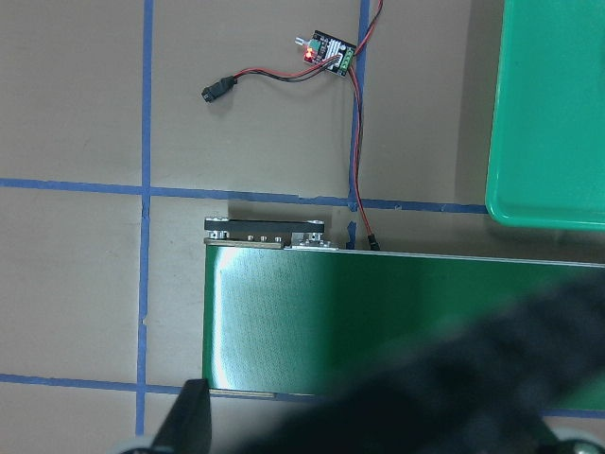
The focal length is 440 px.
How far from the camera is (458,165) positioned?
1.641 feet

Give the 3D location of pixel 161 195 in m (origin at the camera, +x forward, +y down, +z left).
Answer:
(0.510, -0.039, 0.167)

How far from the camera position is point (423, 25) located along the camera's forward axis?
1.592 feet

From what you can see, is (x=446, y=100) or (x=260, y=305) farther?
(x=446, y=100)

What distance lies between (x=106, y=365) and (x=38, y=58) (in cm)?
36.7

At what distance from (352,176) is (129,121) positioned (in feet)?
0.863

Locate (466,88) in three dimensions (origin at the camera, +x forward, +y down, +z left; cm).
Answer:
(49.1, -15.7, -18.1)

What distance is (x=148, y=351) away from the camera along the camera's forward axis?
53.0 centimetres

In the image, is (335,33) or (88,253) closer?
(335,33)

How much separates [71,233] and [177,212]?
12.9 centimetres

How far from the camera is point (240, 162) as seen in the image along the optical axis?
1.654 ft

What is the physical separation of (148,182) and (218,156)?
87mm

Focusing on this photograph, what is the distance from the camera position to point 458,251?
0.510 metres

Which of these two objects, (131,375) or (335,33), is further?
(131,375)

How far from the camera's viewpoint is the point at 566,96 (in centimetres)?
48.9

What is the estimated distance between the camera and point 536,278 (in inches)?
17.38

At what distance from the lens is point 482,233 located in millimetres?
507

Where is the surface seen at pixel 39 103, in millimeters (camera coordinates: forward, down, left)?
(502, -144, 305)

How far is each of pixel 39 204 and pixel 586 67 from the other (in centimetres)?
64.4

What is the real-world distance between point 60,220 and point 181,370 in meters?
0.228

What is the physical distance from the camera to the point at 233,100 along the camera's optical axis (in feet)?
1.630
